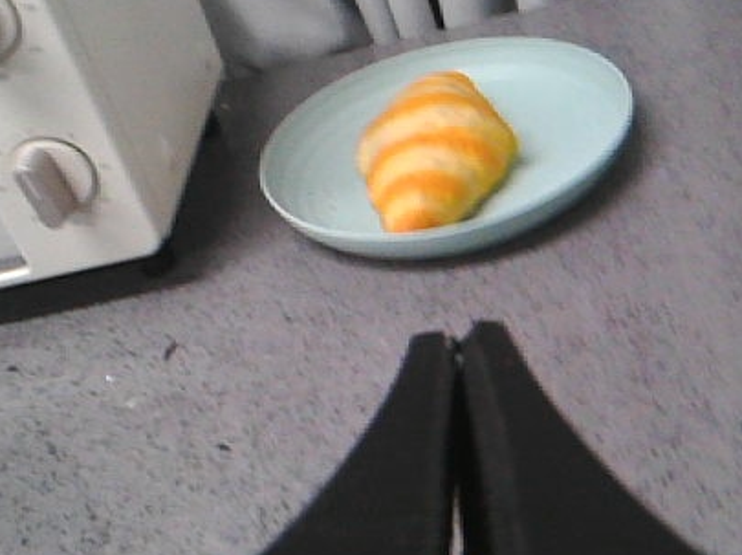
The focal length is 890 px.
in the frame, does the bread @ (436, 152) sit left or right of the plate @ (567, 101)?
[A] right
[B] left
[B] left
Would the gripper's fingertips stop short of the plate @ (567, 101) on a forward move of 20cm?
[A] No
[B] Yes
[B] Yes
